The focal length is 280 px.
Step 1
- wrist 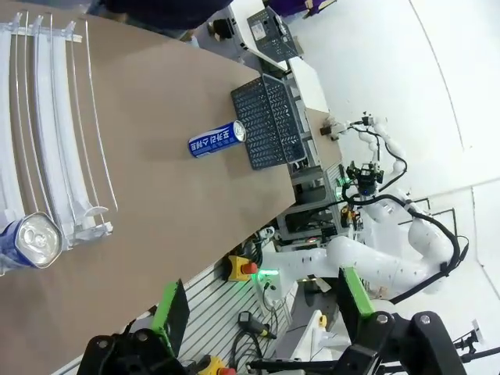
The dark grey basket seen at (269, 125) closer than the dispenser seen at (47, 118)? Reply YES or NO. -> NO
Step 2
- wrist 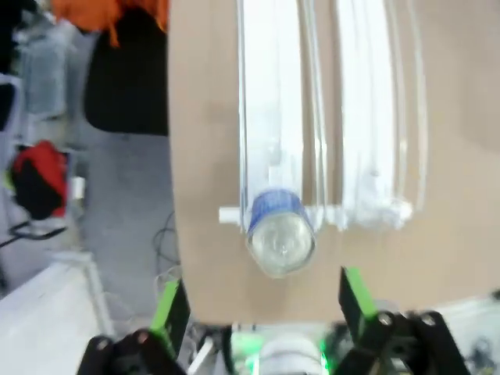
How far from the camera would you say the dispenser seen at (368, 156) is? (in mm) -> Looking through the camera, the dispenser seen at (368, 156) is about 321 millimetres away.
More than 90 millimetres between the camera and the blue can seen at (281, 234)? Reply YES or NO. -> YES
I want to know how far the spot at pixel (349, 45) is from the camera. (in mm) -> The camera is separated from the spot at pixel (349, 45) by 299 millimetres.
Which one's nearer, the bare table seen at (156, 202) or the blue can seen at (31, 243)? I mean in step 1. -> Comparing how far the bare table seen at (156, 202) and the blue can seen at (31, 243) are from the camera, the nearer is the blue can.
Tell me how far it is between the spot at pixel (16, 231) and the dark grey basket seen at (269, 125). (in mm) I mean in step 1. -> The estimated distance from the dark grey basket seen at (269, 125) to the spot at pixel (16, 231) is 733 millimetres.
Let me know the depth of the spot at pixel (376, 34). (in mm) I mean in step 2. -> The distance from the camera to the spot at pixel (376, 34) is 293 millimetres.
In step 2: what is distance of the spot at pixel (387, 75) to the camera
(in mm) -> The spot at pixel (387, 75) is at a depth of 302 millimetres.
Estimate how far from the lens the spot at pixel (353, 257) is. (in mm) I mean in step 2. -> The image puts the spot at pixel (353, 257) at a depth of 356 millimetres.
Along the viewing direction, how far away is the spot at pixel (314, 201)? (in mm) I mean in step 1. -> The spot at pixel (314, 201) lies at roughly 2893 millimetres from the camera.
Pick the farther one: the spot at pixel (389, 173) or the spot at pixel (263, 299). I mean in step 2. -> Measured from the camera, the farther of the spot at pixel (389, 173) and the spot at pixel (263, 299) is the spot at pixel (263, 299).
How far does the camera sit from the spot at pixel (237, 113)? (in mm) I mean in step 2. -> The camera sees the spot at pixel (237, 113) at a depth of 326 millimetres.
